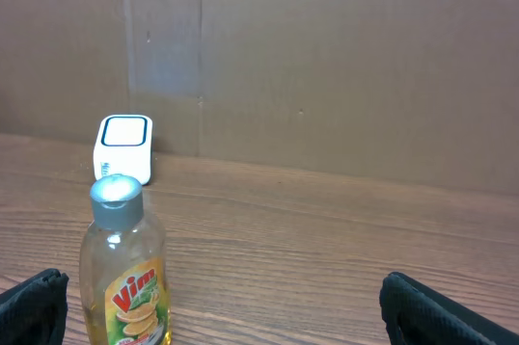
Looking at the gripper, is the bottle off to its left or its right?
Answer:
Left.
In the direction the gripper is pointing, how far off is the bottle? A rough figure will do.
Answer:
Approximately 83 millimetres.
